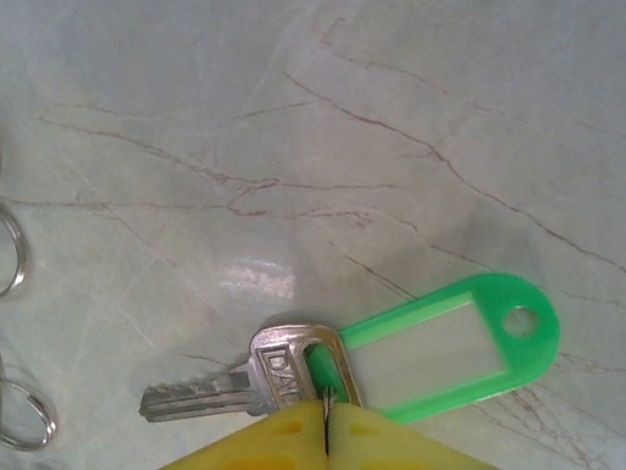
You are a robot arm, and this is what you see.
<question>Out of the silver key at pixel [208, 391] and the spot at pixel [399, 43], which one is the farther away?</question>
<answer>Farther: the silver key at pixel [208, 391]</answer>
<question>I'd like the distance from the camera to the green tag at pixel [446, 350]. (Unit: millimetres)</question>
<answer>It's roughly 89mm from the lens.</answer>
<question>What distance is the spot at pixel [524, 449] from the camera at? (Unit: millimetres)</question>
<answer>It's 91mm away.</answer>
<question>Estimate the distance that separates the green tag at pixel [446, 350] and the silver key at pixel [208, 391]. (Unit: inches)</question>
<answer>Somewhere around 2.0in.</answer>
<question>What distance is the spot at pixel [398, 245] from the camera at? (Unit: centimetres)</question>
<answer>It's 8.6cm away.</answer>
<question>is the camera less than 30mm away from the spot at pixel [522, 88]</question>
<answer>No</answer>
